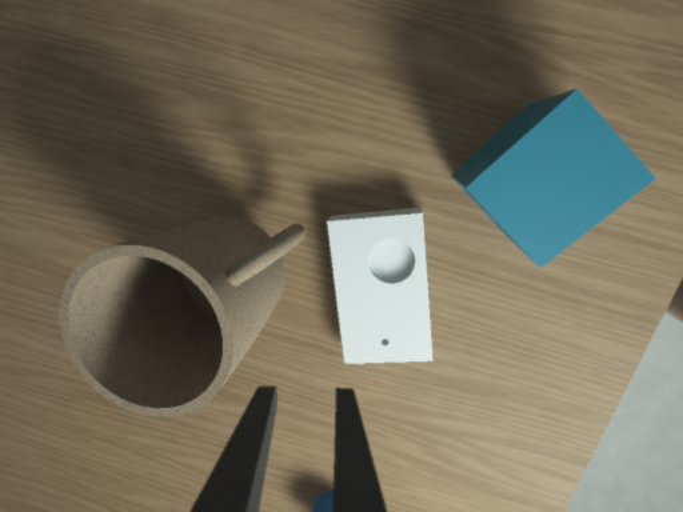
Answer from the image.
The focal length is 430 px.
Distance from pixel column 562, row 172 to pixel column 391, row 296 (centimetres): 12 cm
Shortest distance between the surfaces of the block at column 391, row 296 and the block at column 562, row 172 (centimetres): 3 cm
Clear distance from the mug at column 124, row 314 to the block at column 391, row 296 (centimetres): 2 cm
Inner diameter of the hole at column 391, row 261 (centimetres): 3 cm
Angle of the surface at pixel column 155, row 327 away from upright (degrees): 3 deg
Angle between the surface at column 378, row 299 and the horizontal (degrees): 0 deg
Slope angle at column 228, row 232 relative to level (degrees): 87 deg
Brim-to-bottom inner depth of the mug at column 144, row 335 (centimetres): 10 cm
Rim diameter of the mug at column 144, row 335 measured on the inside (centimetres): 8 cm
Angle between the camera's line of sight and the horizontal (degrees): 73 deg
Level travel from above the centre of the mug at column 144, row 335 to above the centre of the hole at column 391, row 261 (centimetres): 12 cm
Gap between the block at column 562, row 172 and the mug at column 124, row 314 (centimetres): 9 cm
